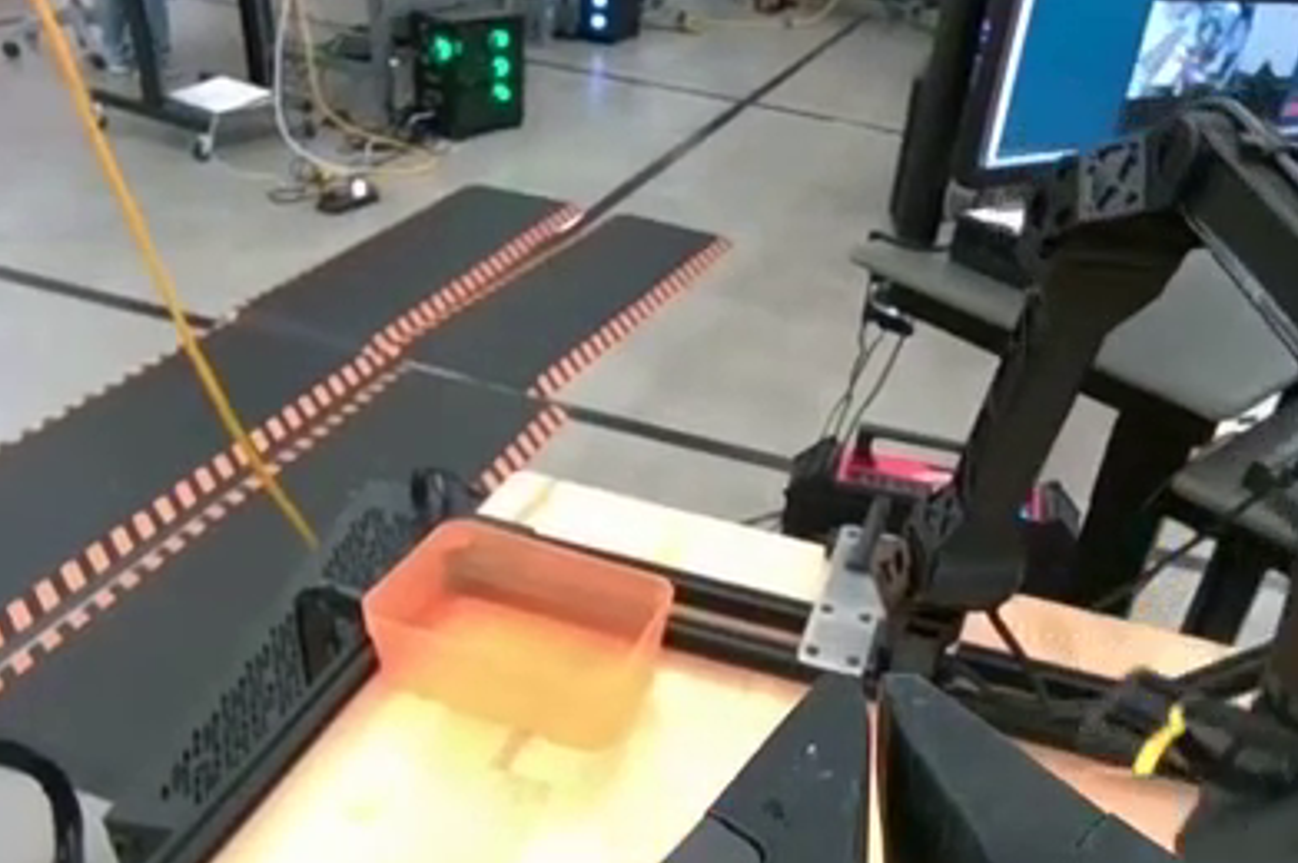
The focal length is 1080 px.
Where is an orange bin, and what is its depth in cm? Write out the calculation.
Position in the image: (522, 628)
Opposite edges: (375, 584), (650, 673)
Size in the image = sqrt((650 - 375)^2 + (673 - 584)^2) = 289 px
Physical size: about 19.7 cm
Depth = focal length * physical size / size in the image = 1080 * 19.7 / 289 = 73.6 cm
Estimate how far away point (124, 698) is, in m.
1.770
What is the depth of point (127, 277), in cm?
306.5
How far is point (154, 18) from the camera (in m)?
3.962
